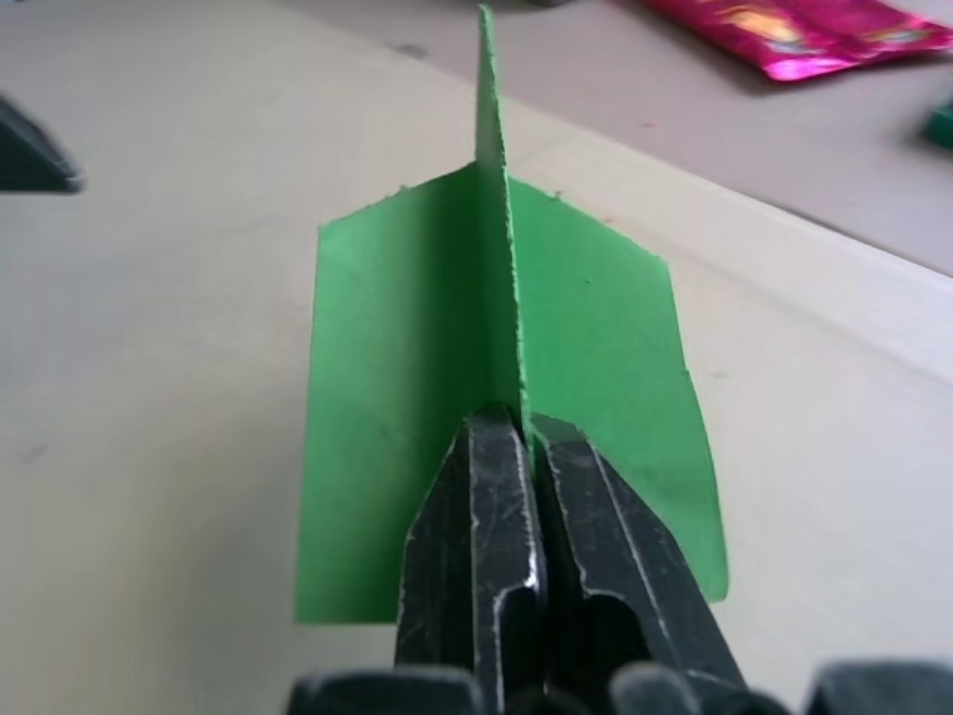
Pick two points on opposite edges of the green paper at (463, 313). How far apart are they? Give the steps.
True span ~ 8.7 cm
Opposite edges: (314, 324), (672, 298)
Apparent span = sqrt((672 - 314)**2 + (324 - 298)**2) = 359 px
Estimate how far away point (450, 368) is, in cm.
11.4
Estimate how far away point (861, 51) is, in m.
0.334
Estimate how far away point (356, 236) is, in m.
0.138
